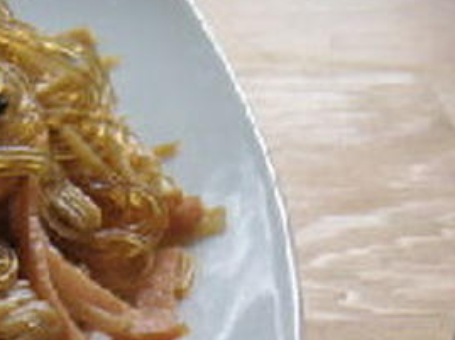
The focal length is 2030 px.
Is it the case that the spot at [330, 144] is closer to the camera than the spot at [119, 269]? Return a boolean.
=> false
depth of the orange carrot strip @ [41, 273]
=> Looks like 462mm.
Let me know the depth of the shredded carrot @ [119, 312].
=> Looks like 465mm.
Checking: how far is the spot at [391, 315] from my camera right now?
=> The depth is 532mm.
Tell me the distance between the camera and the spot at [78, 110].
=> Depth: 518mm.
